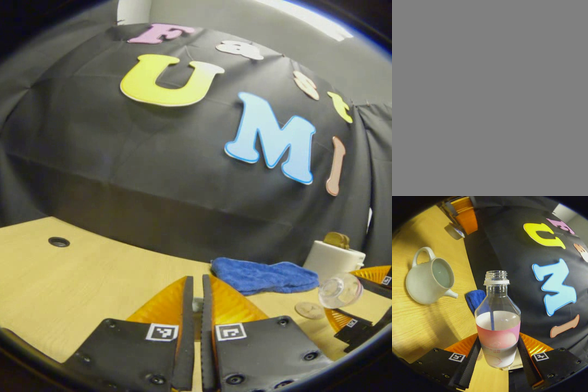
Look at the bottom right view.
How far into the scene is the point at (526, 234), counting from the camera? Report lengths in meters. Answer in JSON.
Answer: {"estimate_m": 0.403}
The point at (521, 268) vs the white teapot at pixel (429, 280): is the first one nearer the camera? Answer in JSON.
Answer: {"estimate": false}
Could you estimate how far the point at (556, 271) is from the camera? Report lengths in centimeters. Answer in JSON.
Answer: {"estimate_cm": 41.3}
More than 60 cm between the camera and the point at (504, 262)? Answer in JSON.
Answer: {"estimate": false}
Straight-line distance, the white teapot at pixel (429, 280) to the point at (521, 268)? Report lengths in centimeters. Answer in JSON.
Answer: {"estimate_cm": 45.2}
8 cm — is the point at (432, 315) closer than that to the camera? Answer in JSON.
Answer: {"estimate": false}
